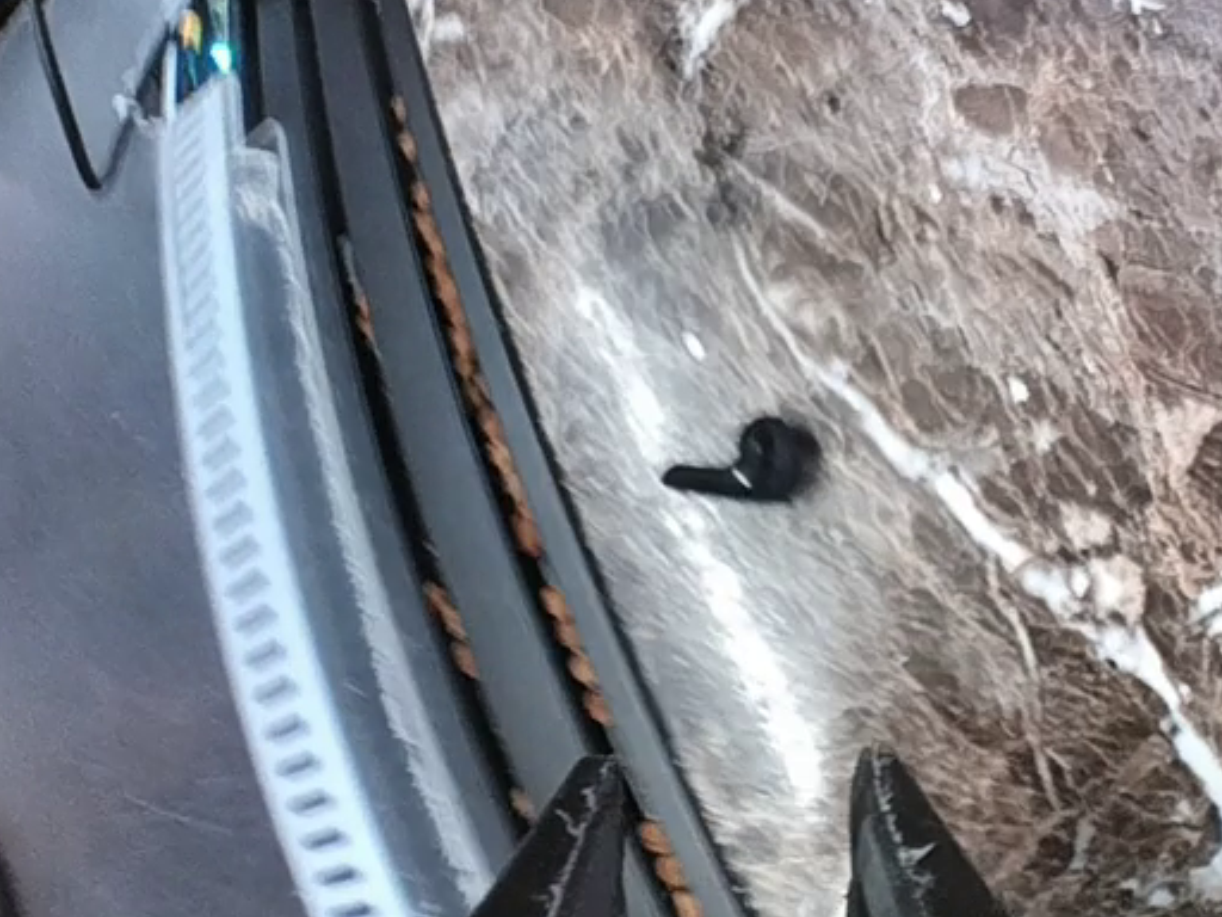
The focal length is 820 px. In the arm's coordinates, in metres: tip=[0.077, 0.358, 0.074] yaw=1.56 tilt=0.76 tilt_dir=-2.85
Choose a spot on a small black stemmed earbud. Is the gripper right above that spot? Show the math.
Small black stemmed earbud: at (745, 459)
Where the gripper would land: (827, 717)
Error right in the picture ≈ -0.015 m
Error up in the picture ≈ 0.053 m
Picture right, in the arm's axes = (cos(yaw), sin(yaw)) = (cos(1.56), sin(1.56)) = (0.011, 1.000)
Picture up, in the arm's axes = (-sin(yaw), cos(yaw)) = (-1.000, 0.011)
Move = error right × picture right + error up × picture up = -0.015 × (0.011, 1.000) + 0.053 × (-1.000, 0.011) = (-0.053, -0.014) m
Target = tip + move = (0.077, 0.358) + (-0.053, -0.014) = (0.024, 0.344) m
Distance to move = √((-0.053)² + (-0.014)²) = 0.055 m
Lined up (within 0.02 m)? 0.055 ≥ 0.02, so no
